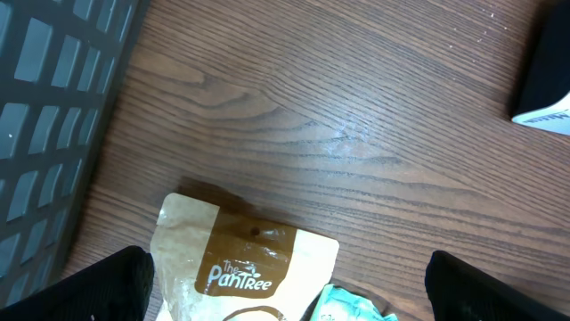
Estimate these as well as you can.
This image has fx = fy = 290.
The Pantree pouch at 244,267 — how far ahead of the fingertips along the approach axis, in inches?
3.8
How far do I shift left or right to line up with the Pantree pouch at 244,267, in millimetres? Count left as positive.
+32
